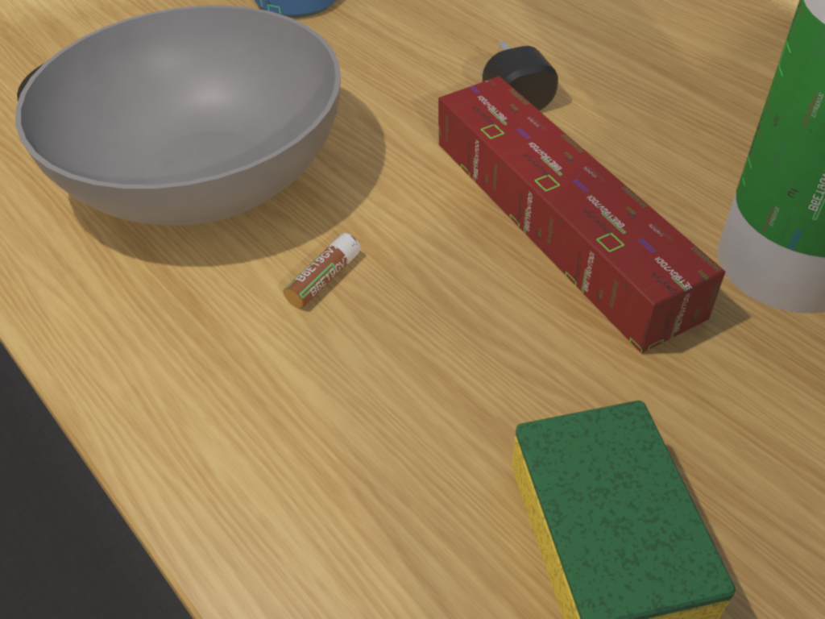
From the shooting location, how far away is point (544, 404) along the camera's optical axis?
1.310 feet

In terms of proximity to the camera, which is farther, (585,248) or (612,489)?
(585,248)

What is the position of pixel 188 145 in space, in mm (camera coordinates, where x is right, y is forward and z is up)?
(-144, 538, 106)

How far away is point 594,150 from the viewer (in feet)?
1.734

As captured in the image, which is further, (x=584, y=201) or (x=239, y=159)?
(x=239, y=159)

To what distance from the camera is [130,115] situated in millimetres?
541

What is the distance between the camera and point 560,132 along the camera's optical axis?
0.481 m

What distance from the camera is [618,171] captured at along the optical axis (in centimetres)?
51.4

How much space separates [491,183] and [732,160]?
0.509 ft

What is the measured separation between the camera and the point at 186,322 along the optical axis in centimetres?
44.1

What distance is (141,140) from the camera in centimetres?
53.9

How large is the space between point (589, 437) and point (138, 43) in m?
0.388

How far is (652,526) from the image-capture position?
12.59 inches

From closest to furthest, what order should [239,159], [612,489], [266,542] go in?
1. [612,489]
2. [266,542]
3. [239,159]

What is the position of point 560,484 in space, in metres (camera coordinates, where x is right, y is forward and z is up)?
(0.059, 0.333, -0.070)

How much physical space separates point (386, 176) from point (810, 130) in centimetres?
24.3

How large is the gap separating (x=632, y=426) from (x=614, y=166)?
8.61 inches
